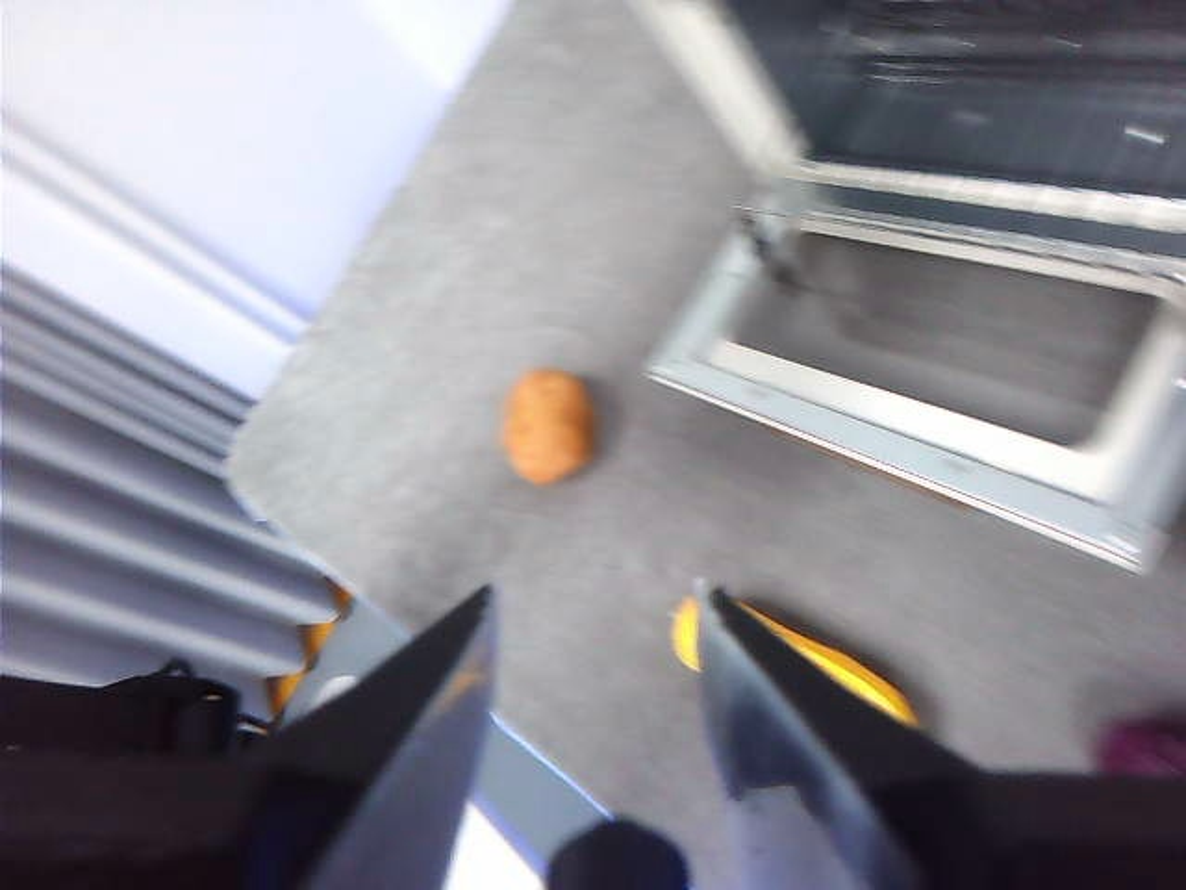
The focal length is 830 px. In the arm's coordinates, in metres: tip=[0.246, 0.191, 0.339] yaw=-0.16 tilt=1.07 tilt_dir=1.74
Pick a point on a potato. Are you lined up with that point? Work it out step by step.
Potato: pixel (549, 425)
Where the gripper would land if it went straight down: (985, 873)
Gap right in the picture ≈ -0.204 m
Gap up in the picture ≈ 0.277 m
Picture right, in the arm's axes = (cos(yaw), sin(yaw)) = (cos(-0.16), sin(-0.16)) = (0.987, -0.159)
Picture up, in the arm's axes = (-sin(yaw), cos(yaw)) = (0.159, 0.987)
Move = gap right × picture right + gap up × picture up = -0.204 × (0.987, -0.159) + 0.277 × (0.159, 0.987) = (-0.157, 0.306) m
New position = tip + move = (0.246, 0.191) + (-0.157, 0.306) = (0.089, 0.497) m
Distance to move = √((-0.157)² + 0.306²) = 0.344 m
Lined up (within 0.02 m)? 0.344 ≥ 0.02, so no
